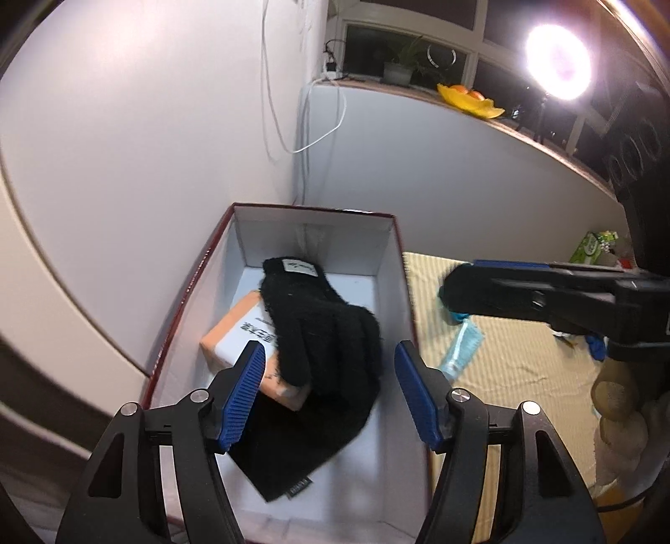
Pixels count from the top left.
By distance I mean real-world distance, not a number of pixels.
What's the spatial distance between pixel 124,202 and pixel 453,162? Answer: approx. 71.3 cm
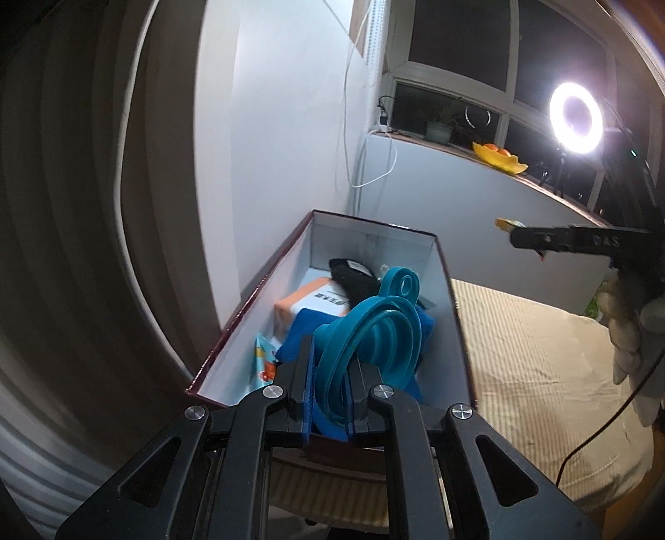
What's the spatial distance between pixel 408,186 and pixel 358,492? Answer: approx. 73.5 cm
